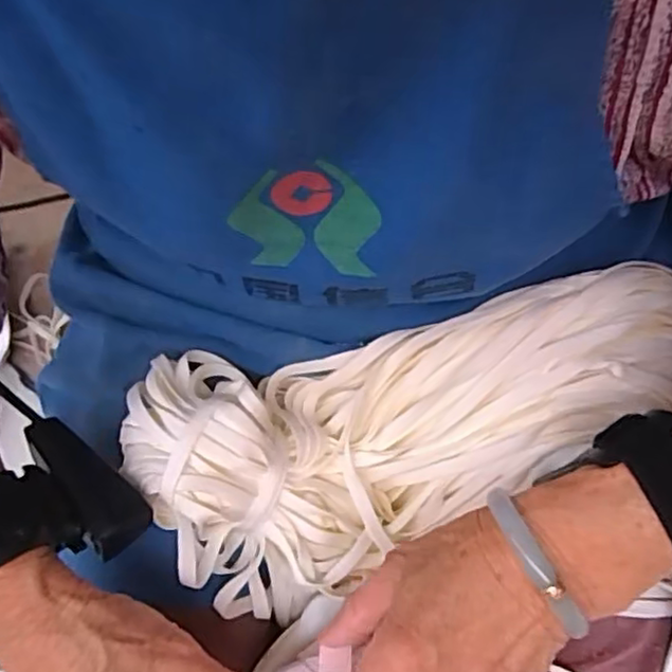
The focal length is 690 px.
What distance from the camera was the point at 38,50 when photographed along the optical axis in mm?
239

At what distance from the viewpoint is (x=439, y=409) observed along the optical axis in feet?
1.175

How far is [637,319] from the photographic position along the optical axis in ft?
1.163

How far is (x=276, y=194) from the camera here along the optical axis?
28.6 centimetres

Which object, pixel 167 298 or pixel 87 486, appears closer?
pixel 87 486

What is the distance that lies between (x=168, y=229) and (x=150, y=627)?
0.173m

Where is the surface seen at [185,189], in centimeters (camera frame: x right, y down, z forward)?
(-6.0, -5.9, 28.2)

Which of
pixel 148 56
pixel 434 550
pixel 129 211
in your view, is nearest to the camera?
pixel 148 56

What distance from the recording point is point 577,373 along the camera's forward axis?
342 millimetres

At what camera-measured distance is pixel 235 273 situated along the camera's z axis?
0.335m

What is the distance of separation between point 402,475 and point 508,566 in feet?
0.400

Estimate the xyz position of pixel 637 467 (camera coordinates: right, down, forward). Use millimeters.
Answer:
(114, 50, 256)

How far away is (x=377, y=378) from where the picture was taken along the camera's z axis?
0.369m

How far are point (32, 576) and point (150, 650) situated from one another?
56 millimetres

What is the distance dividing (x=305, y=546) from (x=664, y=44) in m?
0.274

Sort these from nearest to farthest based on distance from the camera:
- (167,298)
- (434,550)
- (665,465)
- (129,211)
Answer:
(665,465) → (434,550) → (129,211) → (167,298)

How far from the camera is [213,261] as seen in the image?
1.091 feet

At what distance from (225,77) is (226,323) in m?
0.185

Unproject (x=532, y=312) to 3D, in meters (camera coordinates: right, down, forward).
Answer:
(0.101, -0.012, 0.352)

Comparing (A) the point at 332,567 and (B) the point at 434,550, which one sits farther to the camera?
(A) the point at 332,567

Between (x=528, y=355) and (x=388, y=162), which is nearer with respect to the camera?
(x=388, y=162)

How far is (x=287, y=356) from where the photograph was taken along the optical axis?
0.388 metres

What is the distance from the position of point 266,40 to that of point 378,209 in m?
0.087
